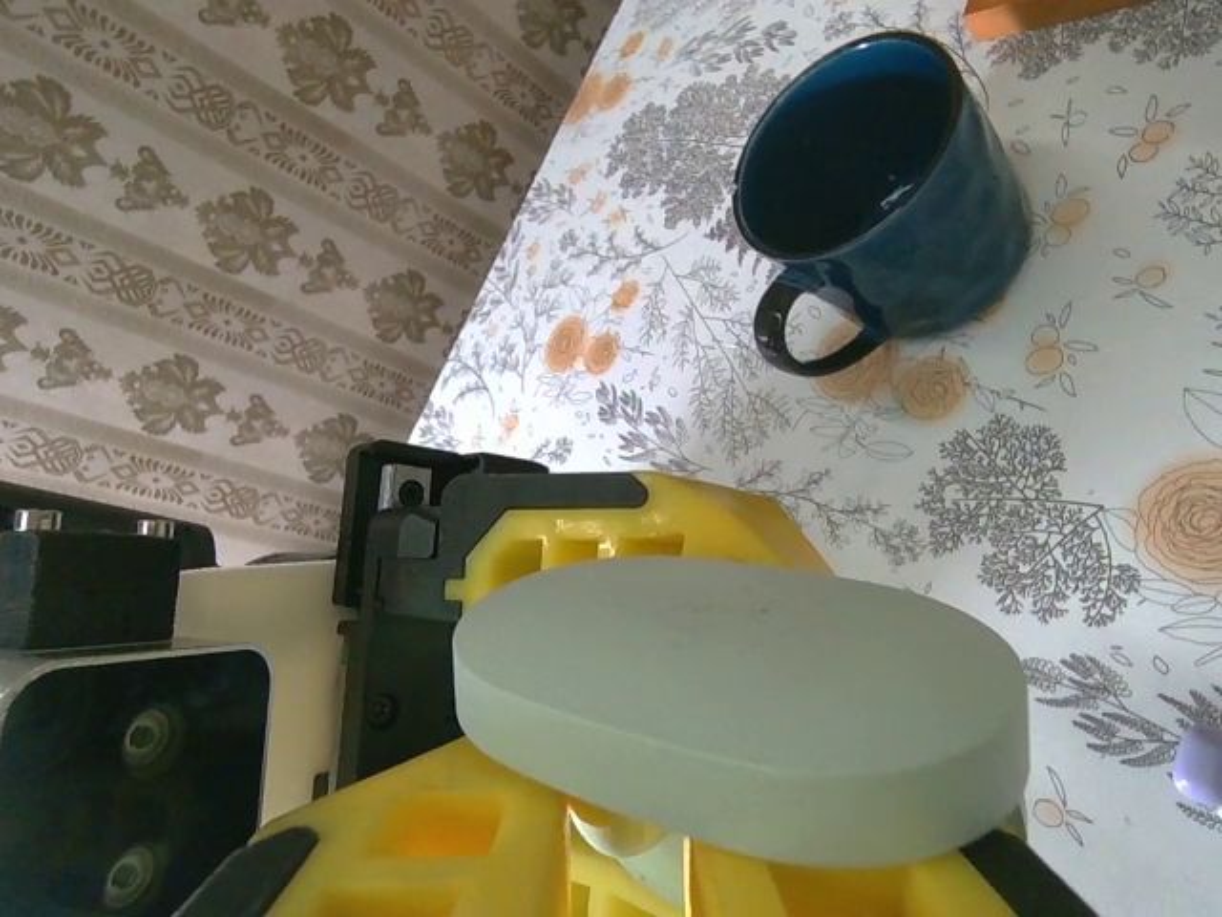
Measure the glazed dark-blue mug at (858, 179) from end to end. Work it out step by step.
Actual size ~ 11.4 cm
Edge pixels: (816, 61), (915, 336)
Apparent size = sqrt((915 - 816)**2 + (336 - 61)**2) = 292 px
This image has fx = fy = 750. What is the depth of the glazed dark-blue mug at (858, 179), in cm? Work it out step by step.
Depth = focal length * actual size / apparent size = 750 * 11.4 / 292 = 29.3 cm
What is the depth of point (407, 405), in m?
0.695
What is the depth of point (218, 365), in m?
0.594
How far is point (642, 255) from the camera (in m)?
0.468
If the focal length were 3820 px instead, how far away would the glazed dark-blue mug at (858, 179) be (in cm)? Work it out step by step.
Depth = focal length * actual size / apparent size = 3820 * 11.4 / 292 = 149.1 cm
